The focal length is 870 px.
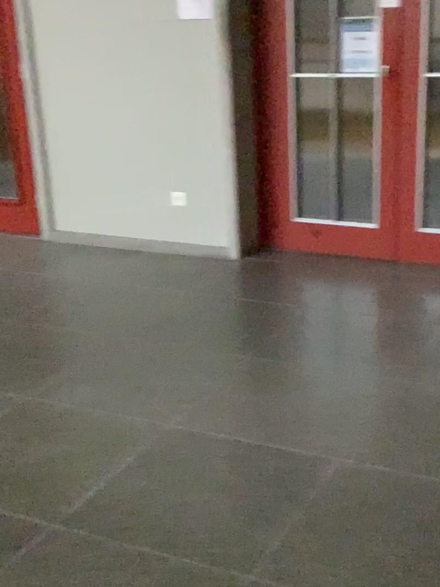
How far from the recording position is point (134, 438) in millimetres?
3221

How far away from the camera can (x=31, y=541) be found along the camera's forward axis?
2639mm

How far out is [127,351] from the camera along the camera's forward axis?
3.99m

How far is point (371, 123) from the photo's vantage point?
4.93m

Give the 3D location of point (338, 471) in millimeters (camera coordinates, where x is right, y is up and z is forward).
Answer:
(395, -594, 2924)

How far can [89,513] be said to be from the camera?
2.77 m

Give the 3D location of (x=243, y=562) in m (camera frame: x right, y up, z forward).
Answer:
(0.07, -0.76, 2.49)

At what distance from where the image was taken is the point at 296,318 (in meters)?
4.29

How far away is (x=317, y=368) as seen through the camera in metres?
3.73

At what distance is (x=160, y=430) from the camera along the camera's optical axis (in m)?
3.27

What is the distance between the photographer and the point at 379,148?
4910 mm

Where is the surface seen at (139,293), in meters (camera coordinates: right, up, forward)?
(-0.43, 0.00, 4.73)
